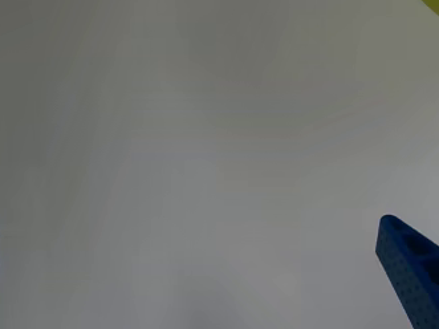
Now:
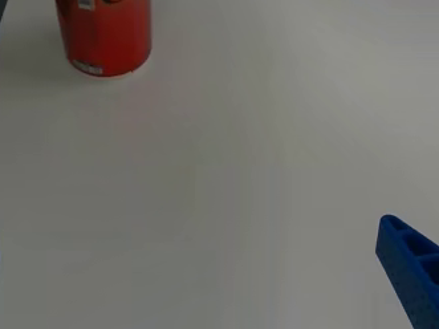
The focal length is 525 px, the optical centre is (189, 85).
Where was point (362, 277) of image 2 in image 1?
[196, 40]
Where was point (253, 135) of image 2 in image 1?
out of view
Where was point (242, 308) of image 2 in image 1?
[106, 79]
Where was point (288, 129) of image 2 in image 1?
out of view
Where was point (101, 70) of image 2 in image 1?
out of view
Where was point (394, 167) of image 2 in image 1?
out of view
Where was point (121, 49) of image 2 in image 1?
out of view
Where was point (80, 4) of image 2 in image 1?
out of view
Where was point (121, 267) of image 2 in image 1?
[10, 71]
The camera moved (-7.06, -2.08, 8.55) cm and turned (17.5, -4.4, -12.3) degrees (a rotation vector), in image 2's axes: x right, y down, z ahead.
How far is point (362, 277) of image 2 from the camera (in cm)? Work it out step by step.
In image 1: (196, 40)
Lens distortion: small
Corrected for the turn = (196, 40) rotated by (-17.5, 4.4, 12.3) degrees = (229, 208)
Disparity in x = 229 - 362 = -133 px
Pixels from centre = 229 - 189 = 40 px
Depth = (focal length × move right - pixels from centre × move ahead) / disparity = (525 × (-7.06) - 40 × 8.55) / (-133) = (-3706.5 - 342) / (-133) = -4048.5 / (-133) = 30.4 cm
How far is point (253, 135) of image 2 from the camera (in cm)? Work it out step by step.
In image 1: out of view, so can't triangulate
Depth by eye ≈ 36.0 cm
